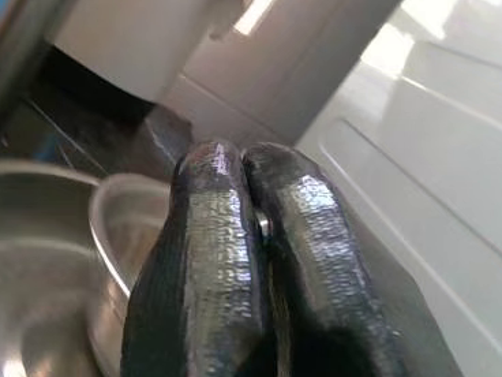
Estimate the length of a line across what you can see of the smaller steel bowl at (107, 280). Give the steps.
Real size ~ 7.9 cm
Endpoints: (90, 343), (137, 176)
Size in the image = sqrt((137 - 90)**2 + (343 - 176)**2) = 173 px
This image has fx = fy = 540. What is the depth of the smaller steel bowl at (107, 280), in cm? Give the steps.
Distance from the camera = focal length * real size / size in the image = 540 * 7.9 / 173 = 24.7 cm
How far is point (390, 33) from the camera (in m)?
0.490
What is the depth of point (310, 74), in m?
0.682
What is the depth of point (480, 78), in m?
0.367
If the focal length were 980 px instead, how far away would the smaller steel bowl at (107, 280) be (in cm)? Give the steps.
Distance from the camera = focal length * real size / size in the image = 980 * 7.9 / 173 = 44.8 cm
